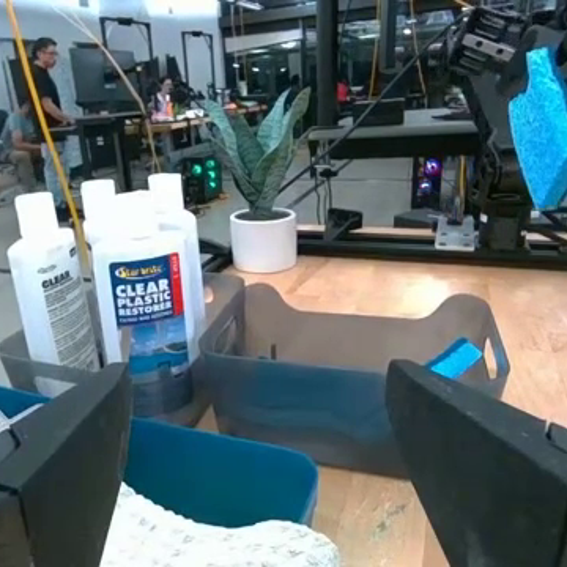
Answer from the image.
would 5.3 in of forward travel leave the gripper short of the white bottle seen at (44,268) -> Yes
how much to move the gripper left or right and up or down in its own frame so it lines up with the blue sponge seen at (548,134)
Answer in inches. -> 8.8 in right and 1.4 in up
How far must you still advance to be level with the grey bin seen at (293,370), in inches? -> Approx. 7.0 in
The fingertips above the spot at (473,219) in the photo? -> No
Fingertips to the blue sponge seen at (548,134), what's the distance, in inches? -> Approx. 13.9 in
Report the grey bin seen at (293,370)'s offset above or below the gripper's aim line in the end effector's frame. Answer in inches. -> 3.8 in down
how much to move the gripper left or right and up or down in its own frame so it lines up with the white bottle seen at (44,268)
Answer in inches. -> 5.0 in left and 2.1 in down
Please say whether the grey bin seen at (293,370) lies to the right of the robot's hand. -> Yes
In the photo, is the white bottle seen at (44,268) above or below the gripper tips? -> Above
